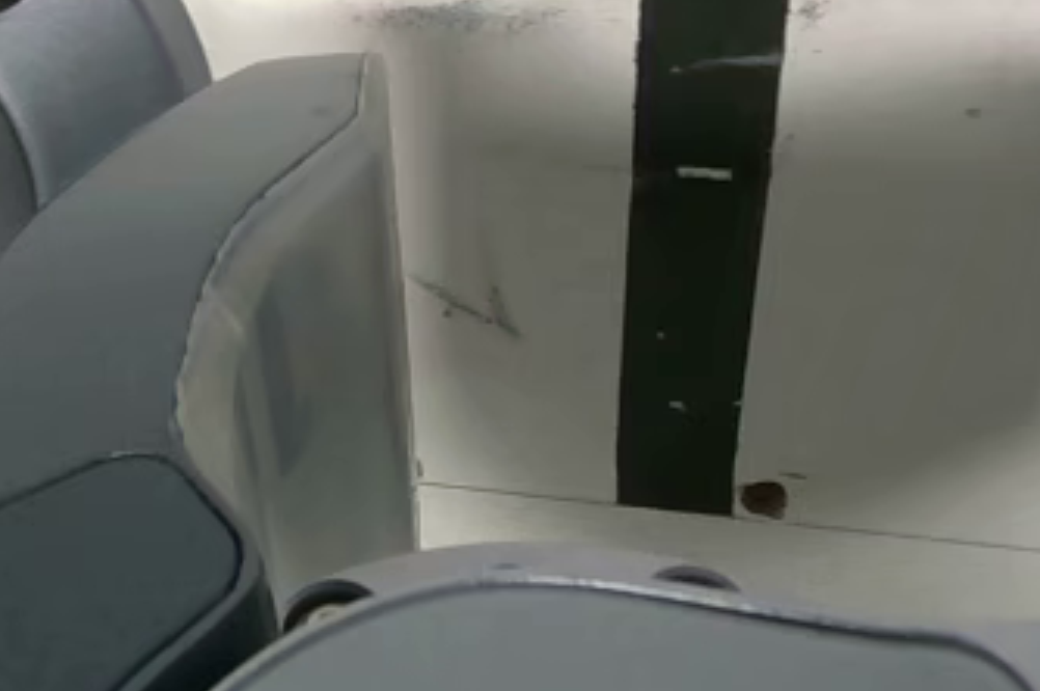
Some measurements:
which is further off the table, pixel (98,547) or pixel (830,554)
pixel (98,547)
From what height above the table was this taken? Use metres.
0.162
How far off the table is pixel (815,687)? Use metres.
0.123
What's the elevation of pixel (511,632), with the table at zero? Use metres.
0.122
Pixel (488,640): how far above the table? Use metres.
0.122
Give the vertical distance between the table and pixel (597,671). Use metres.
0.123
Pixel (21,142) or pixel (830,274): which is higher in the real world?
pixel (21,142)
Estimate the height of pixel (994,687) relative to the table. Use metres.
0.122
